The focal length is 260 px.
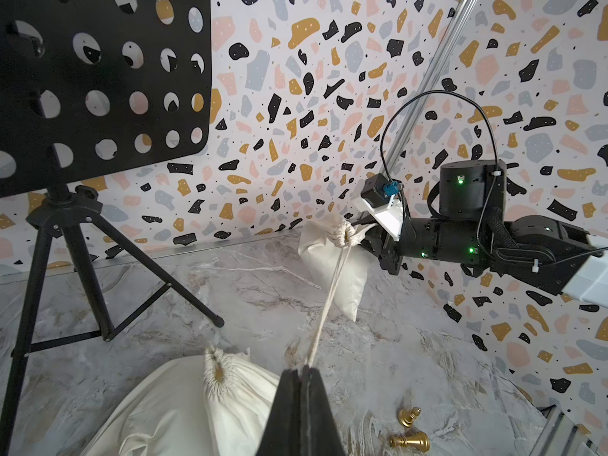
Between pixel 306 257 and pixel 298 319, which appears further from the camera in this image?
pixel 298 319

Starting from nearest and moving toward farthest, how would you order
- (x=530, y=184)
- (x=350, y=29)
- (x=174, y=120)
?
(x=174, y=120) → (x=350, y=29) → (x=530, y=184)

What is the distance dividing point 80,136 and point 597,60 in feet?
2.830

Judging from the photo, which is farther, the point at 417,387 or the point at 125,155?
the point at 417,387

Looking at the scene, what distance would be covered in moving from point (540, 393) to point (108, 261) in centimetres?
110.4

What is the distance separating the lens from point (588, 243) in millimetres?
271

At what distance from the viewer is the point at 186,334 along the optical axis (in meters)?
0.491

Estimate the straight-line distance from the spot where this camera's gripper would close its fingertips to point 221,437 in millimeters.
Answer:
189

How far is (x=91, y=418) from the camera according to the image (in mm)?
364

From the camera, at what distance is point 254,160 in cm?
63.6

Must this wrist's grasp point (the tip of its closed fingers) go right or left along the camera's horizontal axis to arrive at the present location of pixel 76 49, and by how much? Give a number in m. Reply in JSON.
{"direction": "left", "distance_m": 0.199}

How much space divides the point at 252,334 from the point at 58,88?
0.458m

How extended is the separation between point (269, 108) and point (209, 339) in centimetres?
47.7

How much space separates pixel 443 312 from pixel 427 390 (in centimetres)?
26.5

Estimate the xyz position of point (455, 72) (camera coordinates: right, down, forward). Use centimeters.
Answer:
(41.7, -40.2, 72.2)

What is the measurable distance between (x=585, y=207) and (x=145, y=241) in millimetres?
985

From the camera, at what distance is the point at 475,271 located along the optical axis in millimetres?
328

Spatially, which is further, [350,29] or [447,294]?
[447,294]

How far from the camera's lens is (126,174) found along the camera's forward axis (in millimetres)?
499

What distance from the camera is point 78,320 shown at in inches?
17.81

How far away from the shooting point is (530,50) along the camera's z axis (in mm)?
593

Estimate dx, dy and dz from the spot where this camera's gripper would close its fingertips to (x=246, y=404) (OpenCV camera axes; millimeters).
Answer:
(-53, 102, 141)

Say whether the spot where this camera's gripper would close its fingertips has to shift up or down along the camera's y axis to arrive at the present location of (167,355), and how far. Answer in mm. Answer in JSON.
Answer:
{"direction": "down", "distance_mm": 164}

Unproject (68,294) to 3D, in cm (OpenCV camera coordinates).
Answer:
(-45.0, 11.9, 48.0)

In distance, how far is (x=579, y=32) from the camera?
0.529 m

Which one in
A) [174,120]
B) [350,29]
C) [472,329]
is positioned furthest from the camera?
[472,329]

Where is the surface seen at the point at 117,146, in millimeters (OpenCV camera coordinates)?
(-209, -85, 287)
